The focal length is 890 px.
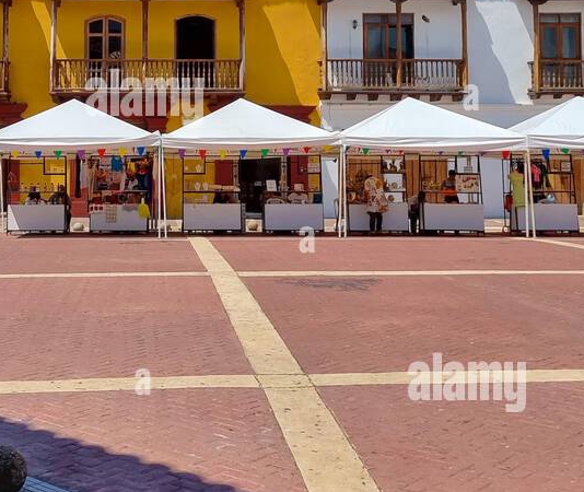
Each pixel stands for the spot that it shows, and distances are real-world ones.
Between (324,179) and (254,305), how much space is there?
16224 millimetres

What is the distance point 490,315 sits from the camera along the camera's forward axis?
1108 cm

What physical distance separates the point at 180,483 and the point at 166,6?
2299 centimetres

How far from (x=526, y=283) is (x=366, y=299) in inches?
115

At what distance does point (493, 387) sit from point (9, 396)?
3958 mm

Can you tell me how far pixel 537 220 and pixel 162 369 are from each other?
1684 centimetres

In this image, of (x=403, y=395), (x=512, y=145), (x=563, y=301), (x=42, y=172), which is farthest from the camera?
(x=42, y=172)

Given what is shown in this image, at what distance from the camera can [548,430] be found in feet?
22.2

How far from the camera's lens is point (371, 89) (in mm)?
27223

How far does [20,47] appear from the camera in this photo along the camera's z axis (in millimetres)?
25611

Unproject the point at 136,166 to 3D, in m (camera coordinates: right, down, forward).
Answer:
(-4.65, -2.36, 26.12)

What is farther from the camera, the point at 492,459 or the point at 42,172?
the point at 42,172

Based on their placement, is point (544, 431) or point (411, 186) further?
point (411, 186)

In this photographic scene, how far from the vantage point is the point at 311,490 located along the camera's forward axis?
546 centimetres

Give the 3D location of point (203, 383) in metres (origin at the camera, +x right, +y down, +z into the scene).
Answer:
(-0.76, 1.15, 7.64)

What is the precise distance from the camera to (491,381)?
8003mm

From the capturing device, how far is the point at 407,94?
89.2 feet

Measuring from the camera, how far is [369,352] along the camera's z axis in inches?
354

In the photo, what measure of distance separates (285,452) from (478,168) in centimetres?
2137

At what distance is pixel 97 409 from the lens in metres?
6.76

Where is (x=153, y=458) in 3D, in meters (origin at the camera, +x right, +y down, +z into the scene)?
(-0.91, 1.37, 5.83)

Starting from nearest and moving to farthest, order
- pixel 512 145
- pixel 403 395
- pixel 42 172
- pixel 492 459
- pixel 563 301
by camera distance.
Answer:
pixel 492 459 → pixel 403 395 → pixel 563 301 → pixel 512 145 → pixel 42 172

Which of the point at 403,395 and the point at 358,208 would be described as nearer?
the point at 403,395
